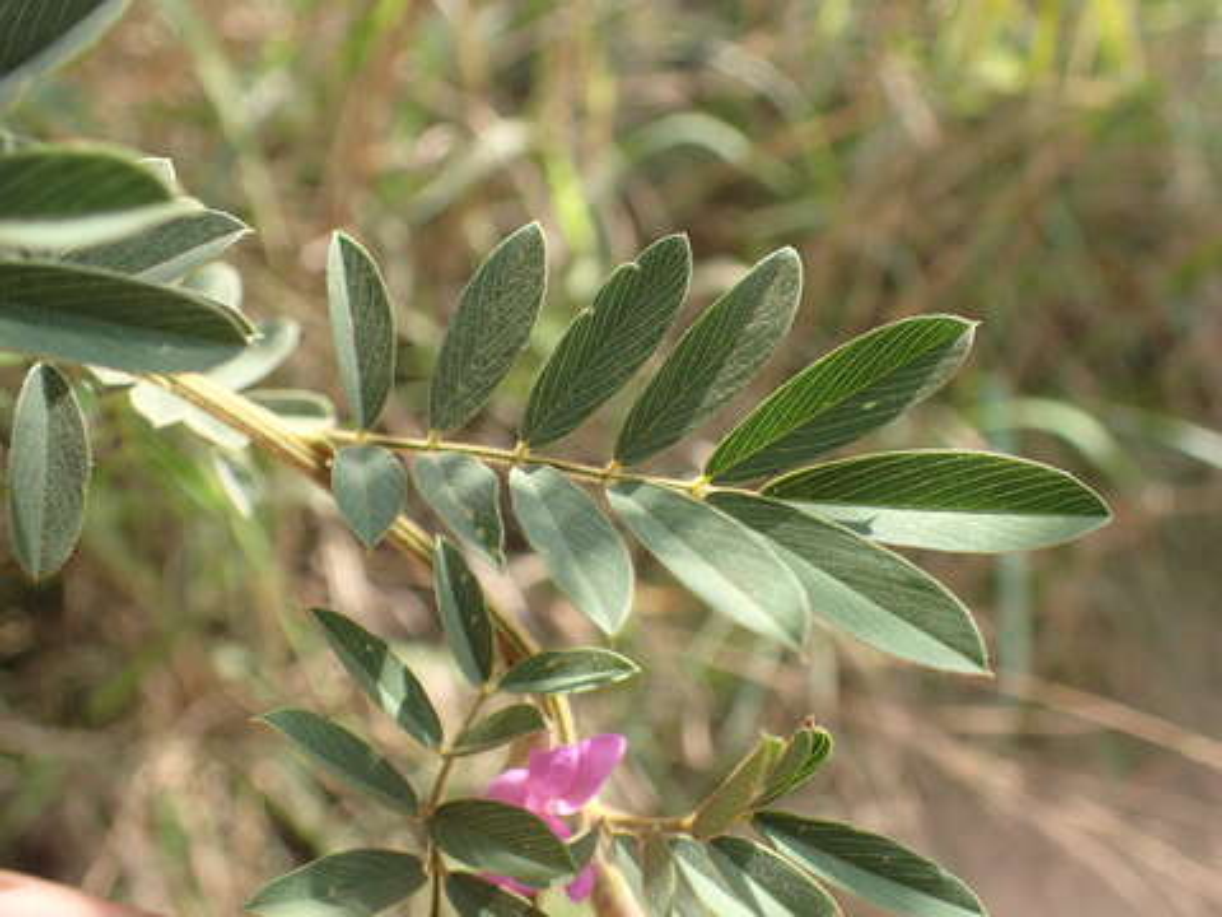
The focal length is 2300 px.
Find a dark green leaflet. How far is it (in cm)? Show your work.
Location: (609, 340)
Edge pixels: (528, 441), (686, 238)
Span in pixels = √((686 − 528)² + (441 − 238)²) = 257 px
Actual span ≈ 1.9 cm
Depth = focal length × actual span / span in pixels = 2300 × 1.9 / 257 = 17.0 cm
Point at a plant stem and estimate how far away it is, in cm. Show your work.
Location: (319, 472)
Edge pixels: (151, 375), (574, 727)
Span in pixels = √((574 − 151)² + (727 − 375)²) = 550 px
Actual span ≈ 4.1 cm
Depth = focal length × actual span / span in pixels = 2300 × 4.1 / 550 = 17.1 cm
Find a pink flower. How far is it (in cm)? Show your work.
Location: (561, 793)
Edge pixels: (518, 892), (584, 739)
Span in pixels = √((584 − 518)² + (892 − 739)²) = 167 px
Actual span ≈ 1.2 cm
Depth = focal length × actual span / span in pixels = 2300 × 1.2 / 167 = 16.5 cm
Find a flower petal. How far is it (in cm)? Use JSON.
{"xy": [591, 770], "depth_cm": 16.9}
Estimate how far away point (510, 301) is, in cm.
16.8
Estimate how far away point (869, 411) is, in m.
0.17
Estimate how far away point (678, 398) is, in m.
0.17
